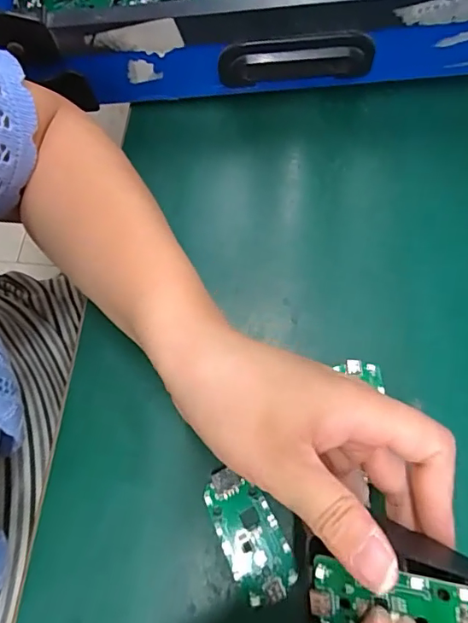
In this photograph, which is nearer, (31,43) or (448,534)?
(448,534)

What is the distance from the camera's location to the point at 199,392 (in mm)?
191

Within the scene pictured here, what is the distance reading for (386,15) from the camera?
0.278 metres

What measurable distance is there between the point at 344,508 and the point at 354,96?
0.289 metres

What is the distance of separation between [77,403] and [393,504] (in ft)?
0.560

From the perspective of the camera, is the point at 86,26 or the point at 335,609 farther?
the point at 86,26

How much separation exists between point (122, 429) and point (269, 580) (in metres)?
0.107

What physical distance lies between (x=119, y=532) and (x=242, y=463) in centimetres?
12.2

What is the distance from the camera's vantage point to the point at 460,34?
0.977ft

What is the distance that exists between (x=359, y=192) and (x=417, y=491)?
19.9cm

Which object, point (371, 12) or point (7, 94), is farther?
point (371, 12)

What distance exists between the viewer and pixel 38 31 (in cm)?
27.6

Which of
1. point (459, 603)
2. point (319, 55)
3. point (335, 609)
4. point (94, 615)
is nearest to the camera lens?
point (459, 603)

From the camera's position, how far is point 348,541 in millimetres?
184

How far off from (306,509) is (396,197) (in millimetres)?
224

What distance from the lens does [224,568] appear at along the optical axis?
273mm

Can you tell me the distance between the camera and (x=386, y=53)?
31.0 centimetres

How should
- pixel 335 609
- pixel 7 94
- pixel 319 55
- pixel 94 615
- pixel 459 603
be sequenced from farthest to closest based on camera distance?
pixel 319 55 > pixel 94 615 > pixel 7 94 > pixel 335 609 > pixel 459 603

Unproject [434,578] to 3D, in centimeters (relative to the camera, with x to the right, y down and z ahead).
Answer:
(7.0, 9.0, 18.5)

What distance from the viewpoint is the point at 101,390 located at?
0.284 m

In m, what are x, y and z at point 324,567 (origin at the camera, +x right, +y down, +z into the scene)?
(0.035, 0.094, 0.203)

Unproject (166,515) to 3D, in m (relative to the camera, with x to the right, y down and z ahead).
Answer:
(-0.035, 0.104, 0.280)

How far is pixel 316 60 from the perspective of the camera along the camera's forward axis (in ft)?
1.004
